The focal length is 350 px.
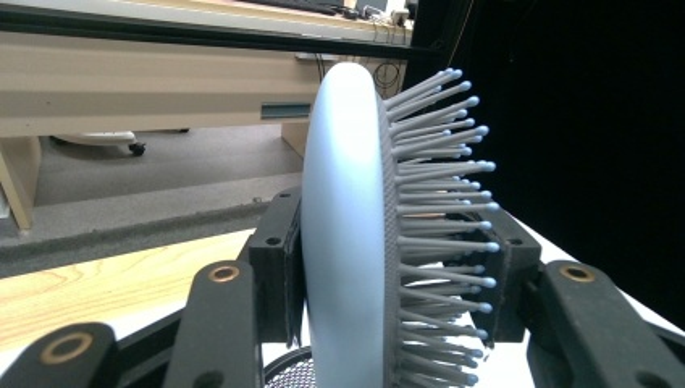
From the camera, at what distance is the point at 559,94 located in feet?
3.72

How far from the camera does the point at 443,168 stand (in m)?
0.10

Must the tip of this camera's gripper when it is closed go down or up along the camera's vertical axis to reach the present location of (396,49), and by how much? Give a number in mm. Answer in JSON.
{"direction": "up", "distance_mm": 476}

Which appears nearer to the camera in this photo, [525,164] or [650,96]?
[650,96]

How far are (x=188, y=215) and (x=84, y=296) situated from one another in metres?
1.11

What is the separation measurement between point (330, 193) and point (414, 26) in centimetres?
128.7

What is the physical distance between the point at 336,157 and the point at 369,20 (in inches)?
60.39

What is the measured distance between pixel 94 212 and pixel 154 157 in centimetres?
44.6

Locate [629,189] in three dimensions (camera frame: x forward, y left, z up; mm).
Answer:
(987, -820, 9)

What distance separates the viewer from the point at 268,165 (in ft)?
5.81

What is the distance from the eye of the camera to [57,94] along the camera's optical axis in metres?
1.01

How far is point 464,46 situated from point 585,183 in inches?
23.74

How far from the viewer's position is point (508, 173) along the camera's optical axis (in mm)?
1347

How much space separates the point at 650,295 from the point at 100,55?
170.4 centimetres

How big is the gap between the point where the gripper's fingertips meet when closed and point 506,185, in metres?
1.40

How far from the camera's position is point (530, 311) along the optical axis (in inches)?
3.04

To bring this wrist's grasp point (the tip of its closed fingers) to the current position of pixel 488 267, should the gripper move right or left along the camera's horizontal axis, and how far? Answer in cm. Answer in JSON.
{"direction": "right", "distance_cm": 2.5}

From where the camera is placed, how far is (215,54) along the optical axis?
115.6cm

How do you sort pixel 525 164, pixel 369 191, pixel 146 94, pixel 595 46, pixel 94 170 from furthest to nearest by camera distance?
pixel 94 170, pixel 525 164, pixel 146 94, pixel 595 46, pixel 369 191

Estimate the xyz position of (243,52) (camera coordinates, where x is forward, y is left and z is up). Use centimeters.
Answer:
(119.5, 33.8, 48.2)

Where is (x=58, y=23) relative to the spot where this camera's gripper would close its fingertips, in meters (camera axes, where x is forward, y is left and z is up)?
(0.575, 0.571, 0.343)

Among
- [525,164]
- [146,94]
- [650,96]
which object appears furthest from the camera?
[525,164]

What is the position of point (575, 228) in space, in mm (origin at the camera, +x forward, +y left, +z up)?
(1137, -768, -117)

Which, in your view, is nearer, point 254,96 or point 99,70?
point 99,70

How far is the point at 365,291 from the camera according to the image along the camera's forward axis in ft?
0.24

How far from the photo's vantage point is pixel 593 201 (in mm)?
1078

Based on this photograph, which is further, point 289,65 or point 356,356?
point 289,65
